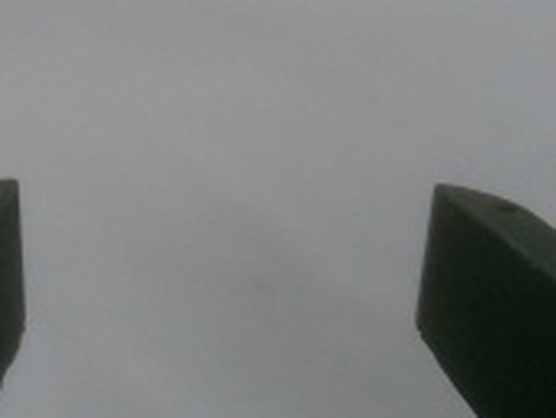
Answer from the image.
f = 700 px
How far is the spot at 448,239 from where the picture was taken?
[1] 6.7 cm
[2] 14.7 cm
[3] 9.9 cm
[3] 9.9 cm
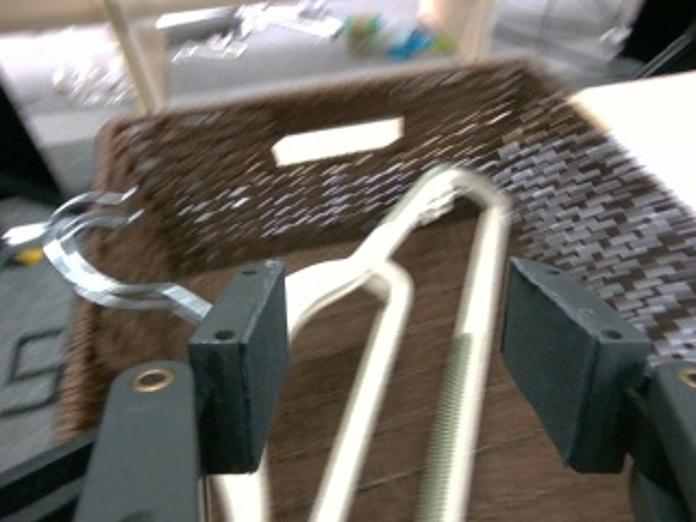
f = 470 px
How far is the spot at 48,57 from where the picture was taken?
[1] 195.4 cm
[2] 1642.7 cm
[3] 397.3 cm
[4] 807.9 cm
[1] 195.4 cm
